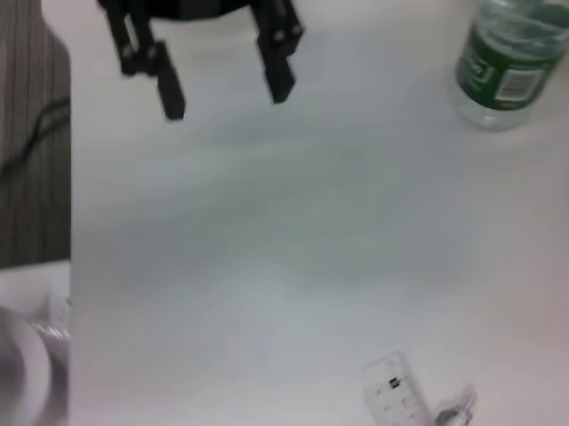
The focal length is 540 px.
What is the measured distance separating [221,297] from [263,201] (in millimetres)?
73

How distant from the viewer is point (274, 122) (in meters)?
0.401

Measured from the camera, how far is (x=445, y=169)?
0.377 meters

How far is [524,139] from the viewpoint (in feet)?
1.250

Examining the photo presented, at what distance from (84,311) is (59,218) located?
3.076 ft

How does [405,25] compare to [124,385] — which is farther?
[405,25]

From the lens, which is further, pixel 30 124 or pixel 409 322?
pixel 30 124

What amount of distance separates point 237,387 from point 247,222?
0.109 metres

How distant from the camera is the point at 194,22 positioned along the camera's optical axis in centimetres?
43.9

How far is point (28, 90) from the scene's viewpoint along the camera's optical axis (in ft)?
4.402

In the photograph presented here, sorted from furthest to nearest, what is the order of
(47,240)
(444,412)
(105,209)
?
(47,240)
(105,209)
(444,412)

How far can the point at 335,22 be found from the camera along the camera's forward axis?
0.432m

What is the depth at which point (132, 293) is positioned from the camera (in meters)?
0.359

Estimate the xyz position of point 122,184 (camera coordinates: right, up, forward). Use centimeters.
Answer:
(-12.1, 2.2, 38.9)

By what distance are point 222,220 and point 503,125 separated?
204mm

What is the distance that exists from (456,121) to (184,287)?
22.5 centimetres

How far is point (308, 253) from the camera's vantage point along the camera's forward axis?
361mm

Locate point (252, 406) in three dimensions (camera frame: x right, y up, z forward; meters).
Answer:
(-0.023, -0.117, 0.328)

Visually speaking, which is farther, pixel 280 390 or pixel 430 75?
pixel 430 75

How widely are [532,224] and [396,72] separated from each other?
14.8cm

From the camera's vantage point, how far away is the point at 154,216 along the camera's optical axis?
378mm

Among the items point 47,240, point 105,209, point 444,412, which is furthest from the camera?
point 47,240

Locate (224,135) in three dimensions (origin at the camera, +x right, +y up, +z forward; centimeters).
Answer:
(-4.9, 5.9, 39.9)
